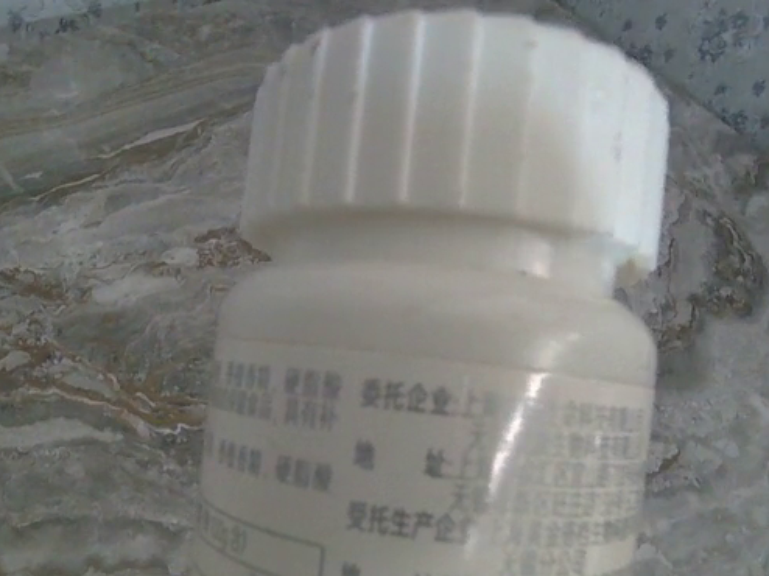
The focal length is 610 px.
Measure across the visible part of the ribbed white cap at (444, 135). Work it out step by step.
Physical size ≈ 3.8 cm
Edge pixels: (254, 125), (666, 147)
Apparent size = √((666 - 254)² + (147 - 125)²) = 413 px
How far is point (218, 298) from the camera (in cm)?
29.8
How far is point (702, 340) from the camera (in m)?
0.372
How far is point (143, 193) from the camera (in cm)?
32.3
